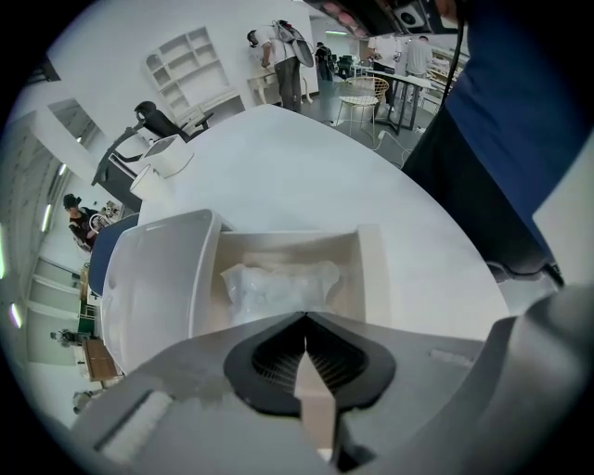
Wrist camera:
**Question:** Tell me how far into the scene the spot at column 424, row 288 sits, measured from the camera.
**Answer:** 12.8 centimetres

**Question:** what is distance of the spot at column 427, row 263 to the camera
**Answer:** 13.8 centimetres

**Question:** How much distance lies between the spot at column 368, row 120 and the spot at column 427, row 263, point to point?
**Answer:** 235.5 centimetres

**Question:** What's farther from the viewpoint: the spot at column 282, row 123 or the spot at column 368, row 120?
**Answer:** the spot at column 368, row 120

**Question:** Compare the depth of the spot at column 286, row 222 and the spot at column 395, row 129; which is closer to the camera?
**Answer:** the spot at column 286, row 222

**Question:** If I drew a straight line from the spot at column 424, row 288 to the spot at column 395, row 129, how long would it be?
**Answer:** 229.2 centimetres

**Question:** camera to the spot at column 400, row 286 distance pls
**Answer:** 13.4 centimetres

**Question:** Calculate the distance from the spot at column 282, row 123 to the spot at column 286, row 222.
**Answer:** 32.1 centimetres

